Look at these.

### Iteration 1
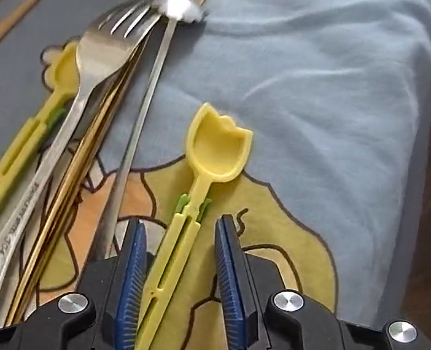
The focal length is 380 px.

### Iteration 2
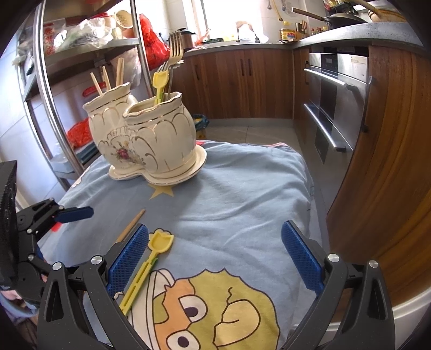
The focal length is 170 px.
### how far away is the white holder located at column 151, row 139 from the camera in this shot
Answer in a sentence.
From the viewpoint of this photo, the white holder located at column 151, row 139 is 17.2 centimetres away.

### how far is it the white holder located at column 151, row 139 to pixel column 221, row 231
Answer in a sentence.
Going straight from the white holder located at column 151, row 139 to pixel column 221, row 231 covers 12.6 centimetres.

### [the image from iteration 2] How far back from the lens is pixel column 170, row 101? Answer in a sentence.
Pixel column 170, row 101 sits 16.6 centimetres from the camera.

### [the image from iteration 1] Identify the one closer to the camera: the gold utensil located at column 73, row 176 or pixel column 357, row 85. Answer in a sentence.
The gold utensil located at column 73, row 176 and pixel column 357, row 85 differ in depth, and the closer of them is the gold utensil located at column 73, row 176.

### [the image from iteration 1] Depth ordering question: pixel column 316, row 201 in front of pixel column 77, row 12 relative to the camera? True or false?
true

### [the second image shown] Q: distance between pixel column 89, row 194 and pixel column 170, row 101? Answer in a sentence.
The estimated distance from pixel column 170, row 101 to pixel column 89, row 194 is 22.9 centimetres.

